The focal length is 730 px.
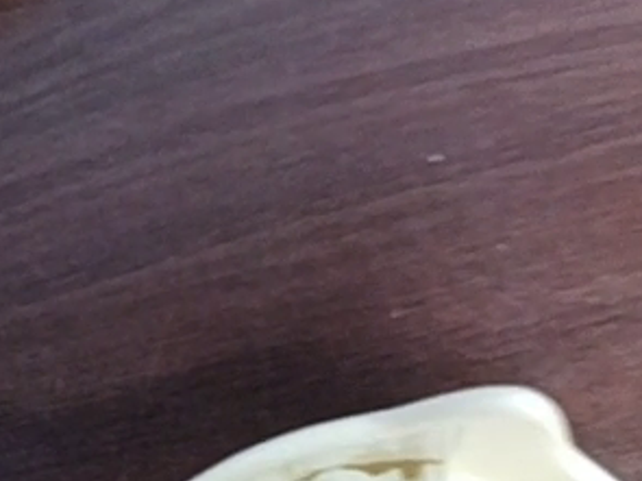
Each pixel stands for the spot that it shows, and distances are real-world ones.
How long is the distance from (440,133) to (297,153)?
0.128 ft

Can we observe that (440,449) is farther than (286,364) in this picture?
No

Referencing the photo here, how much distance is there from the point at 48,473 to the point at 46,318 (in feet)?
0.127

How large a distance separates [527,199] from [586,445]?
0.065m

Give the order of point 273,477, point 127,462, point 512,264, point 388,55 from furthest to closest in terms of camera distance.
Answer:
point 388,55, point 512,264, point 127,462, point 273,477

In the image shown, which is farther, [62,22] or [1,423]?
[62,22]

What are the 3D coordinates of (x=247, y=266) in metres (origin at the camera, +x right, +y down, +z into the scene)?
(-0.018, 0.006, 0.179)

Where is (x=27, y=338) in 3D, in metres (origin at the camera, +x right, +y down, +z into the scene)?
(-0.073, 0.024, 0.171)

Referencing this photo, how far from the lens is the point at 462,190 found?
0.188 m

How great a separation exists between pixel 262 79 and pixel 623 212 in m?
0.105

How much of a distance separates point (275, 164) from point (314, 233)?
0.073 feet

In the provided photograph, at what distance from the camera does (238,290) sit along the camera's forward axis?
0.578 ft

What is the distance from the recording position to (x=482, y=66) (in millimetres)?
203

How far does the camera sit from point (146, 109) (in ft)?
0.646

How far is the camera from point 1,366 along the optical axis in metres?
0.168

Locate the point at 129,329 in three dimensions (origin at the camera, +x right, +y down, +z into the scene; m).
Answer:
(-0.046, 0.021, 0.172)

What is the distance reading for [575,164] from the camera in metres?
0.192

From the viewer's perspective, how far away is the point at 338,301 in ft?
0.575

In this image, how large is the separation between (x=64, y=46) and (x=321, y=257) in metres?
0.103

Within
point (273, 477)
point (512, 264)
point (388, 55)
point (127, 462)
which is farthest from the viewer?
point (388, 55)

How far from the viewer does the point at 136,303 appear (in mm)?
175

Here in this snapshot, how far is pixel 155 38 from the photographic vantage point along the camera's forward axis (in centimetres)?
20.7

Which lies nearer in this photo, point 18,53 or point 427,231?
point 427,231
